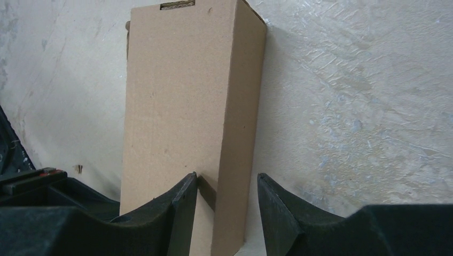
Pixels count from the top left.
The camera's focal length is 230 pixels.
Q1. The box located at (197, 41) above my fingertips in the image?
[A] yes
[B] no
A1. A

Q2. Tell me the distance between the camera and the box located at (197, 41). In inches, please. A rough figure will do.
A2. 6in.

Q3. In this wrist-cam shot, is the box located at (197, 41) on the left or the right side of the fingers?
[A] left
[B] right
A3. A

